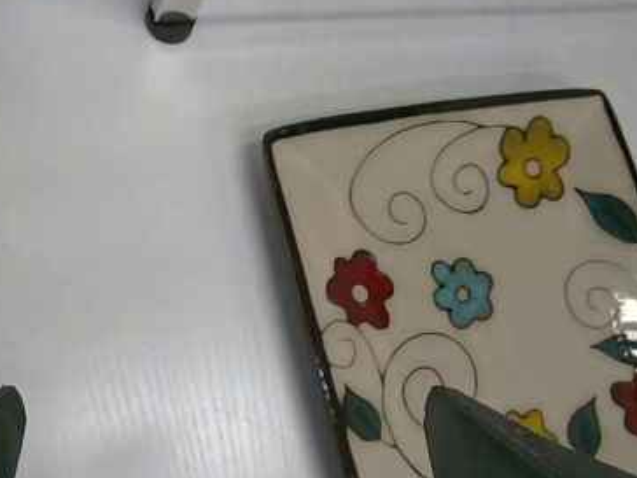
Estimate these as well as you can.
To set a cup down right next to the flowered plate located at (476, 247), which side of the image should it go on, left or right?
Right.
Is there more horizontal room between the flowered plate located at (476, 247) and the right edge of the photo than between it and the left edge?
No.
